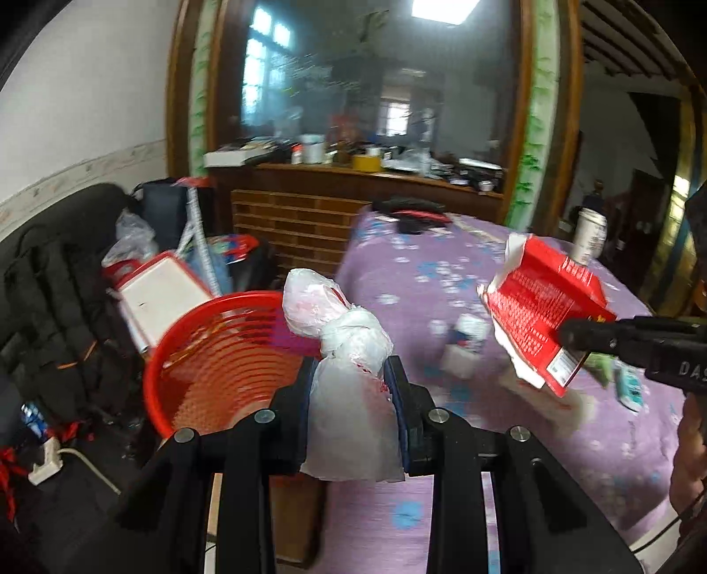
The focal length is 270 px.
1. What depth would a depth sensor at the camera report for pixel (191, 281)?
66.3cm
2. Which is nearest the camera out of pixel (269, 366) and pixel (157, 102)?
pixel (269, 366)
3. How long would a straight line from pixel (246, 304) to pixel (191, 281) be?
49.1cm
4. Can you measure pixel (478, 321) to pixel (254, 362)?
28.9cm
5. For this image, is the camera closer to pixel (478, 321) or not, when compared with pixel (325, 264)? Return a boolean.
true
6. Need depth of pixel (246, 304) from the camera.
29.8cm
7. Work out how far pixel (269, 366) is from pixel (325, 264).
79.0cm
